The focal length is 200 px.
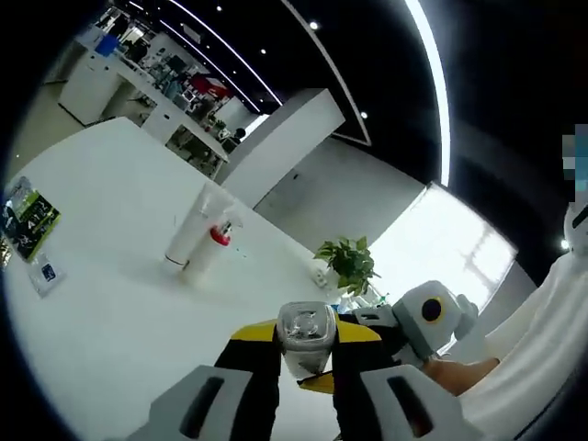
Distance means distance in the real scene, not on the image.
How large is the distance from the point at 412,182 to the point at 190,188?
112.57 inches

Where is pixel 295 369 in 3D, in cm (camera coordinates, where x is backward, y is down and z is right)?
(-10.4, 8.9, -0.5)

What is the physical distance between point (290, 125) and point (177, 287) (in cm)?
270.0

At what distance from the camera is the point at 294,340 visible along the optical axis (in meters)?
0.09

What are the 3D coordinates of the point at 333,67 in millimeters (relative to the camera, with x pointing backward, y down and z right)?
(-1856, -2205, 413)

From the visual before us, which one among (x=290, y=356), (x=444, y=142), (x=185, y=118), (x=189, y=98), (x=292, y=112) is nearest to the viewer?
(x=290, y=356)

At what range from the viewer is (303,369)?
10.3 centimetres

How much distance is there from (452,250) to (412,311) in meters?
2.48

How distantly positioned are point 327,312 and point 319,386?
0.209 feet

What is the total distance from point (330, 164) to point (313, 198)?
788 millimetres

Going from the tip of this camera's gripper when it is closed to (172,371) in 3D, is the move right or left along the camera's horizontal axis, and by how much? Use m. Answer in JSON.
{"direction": "left", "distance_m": 0.170}

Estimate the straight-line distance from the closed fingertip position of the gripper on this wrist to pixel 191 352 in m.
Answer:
0.23

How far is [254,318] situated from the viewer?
41.8 cm

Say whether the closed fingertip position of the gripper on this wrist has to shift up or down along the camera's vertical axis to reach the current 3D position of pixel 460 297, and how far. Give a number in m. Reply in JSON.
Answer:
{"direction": "down", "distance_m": 0.024}

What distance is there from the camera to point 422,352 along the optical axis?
0.15m

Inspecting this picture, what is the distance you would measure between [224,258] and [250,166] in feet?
7.68

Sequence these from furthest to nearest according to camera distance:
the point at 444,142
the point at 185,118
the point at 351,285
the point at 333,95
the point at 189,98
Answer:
1. the point at 189,98
2. the point at 333,95
3. the point at 185,118
4. the point at 444,142
5. the point at 351,285

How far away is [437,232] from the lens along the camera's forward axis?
82.42 inches

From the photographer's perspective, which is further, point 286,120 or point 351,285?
point 286,120

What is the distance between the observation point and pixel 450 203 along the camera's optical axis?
2.11m

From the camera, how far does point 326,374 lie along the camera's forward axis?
0.11m

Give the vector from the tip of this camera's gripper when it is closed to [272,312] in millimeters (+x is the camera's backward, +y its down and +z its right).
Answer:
(-372, 167, -81)

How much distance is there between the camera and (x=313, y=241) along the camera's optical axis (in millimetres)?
2968

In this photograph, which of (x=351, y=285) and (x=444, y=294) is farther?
(x=351, y=285)

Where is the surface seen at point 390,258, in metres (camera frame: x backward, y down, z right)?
(-2.314, 0.327, 1.123)

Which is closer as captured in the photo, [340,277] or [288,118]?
[340,277]

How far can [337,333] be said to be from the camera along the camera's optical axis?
8.9 cm
